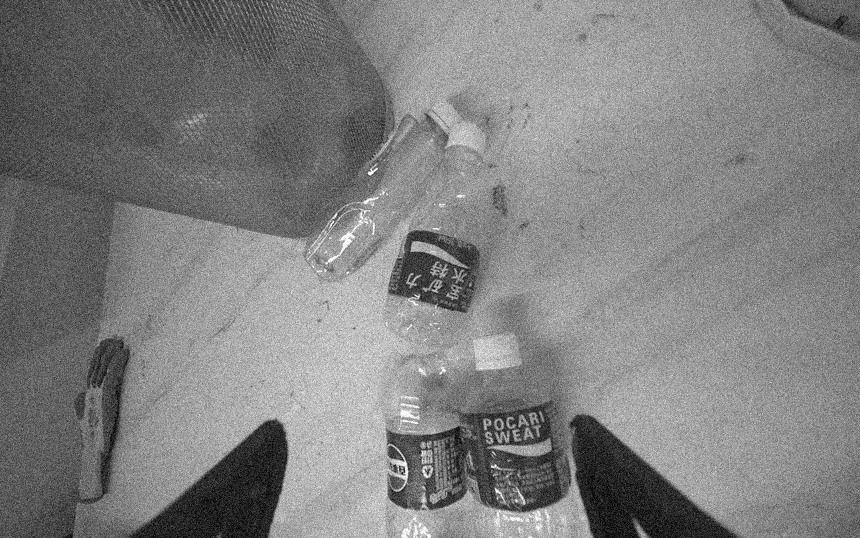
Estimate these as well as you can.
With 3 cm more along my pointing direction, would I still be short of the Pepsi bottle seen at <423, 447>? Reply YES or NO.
YES.

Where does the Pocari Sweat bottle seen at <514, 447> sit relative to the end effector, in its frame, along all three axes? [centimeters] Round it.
My fingers reach the Pocari Sweat bottle seen at <514, 447> once I move 5 cm right, 8 cm down and 5 cm forward.

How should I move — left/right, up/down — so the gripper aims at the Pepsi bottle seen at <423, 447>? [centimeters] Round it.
Lining up the fingers on the Pepsi bottle seen at <423, 447> means moving them 0 cm right and 10 cm down.

